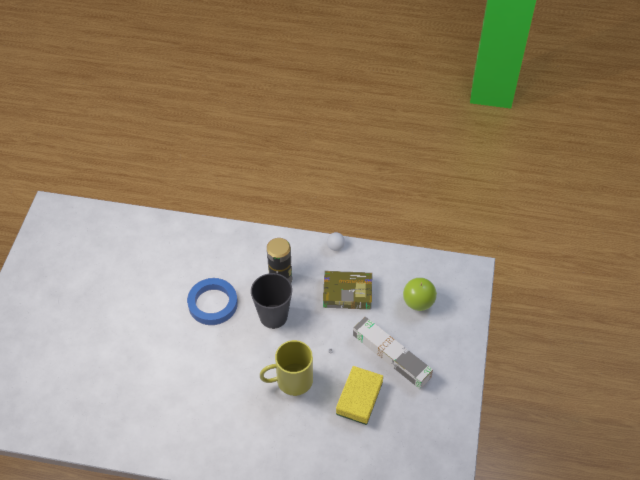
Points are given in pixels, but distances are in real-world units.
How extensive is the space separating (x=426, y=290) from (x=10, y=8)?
2.51 m

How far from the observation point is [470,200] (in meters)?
3.20

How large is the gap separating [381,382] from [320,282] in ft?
0.98

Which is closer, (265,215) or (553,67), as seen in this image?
(265,215)

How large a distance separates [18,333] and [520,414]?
57.05 inches

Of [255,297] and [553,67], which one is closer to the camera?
[255,297]

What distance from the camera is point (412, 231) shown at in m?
3.13

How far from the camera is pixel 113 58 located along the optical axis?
11.860 feet

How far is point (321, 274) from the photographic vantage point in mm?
2157

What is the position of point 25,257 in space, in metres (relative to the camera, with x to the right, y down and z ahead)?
(-0.686, 0.041, 2.187)

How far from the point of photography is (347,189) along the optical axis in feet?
10.61

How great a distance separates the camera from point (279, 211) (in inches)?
125.11

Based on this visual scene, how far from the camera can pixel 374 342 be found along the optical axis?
6.594 ft

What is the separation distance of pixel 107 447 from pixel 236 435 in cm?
26.2

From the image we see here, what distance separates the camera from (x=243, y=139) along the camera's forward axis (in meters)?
3.37

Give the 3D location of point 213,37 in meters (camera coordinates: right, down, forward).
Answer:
(-0.418, -0.794, 3.682)
